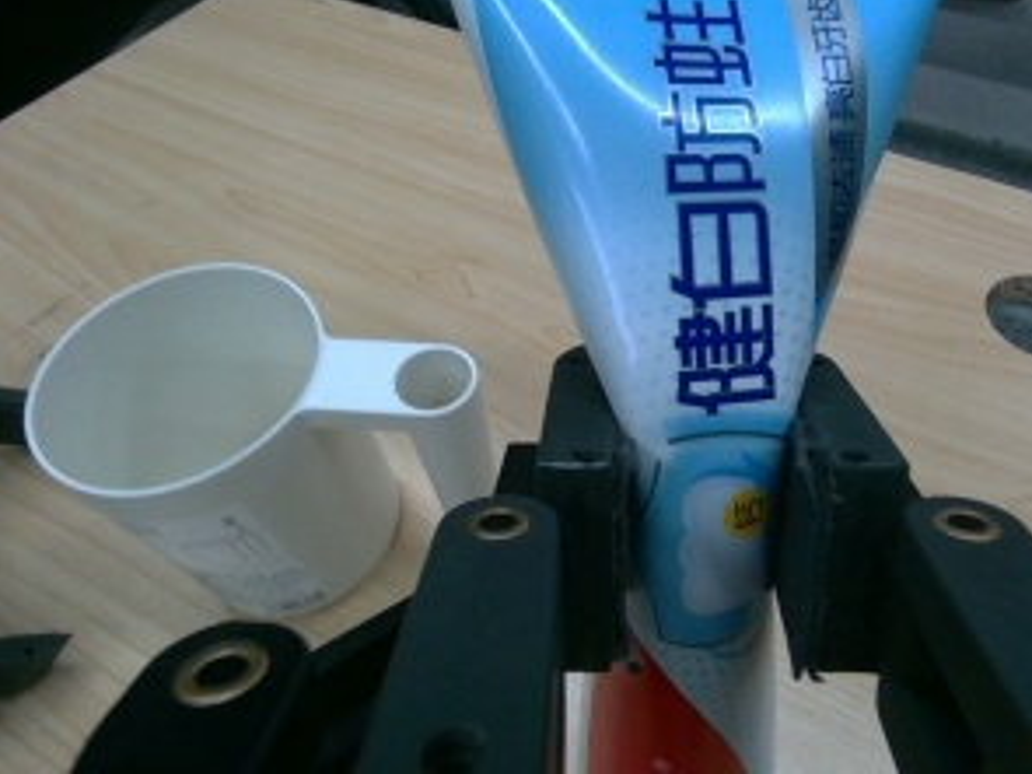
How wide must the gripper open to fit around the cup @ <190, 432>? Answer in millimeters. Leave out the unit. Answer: 73
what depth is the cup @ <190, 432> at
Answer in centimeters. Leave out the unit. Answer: 24.7
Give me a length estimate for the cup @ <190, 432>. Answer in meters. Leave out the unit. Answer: 0.107
